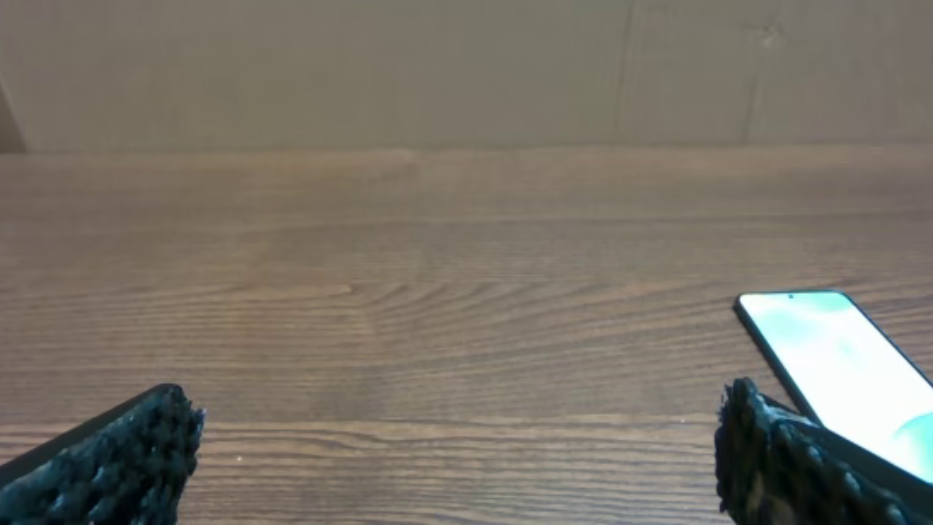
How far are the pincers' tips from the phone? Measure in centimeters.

30.8 centimetres

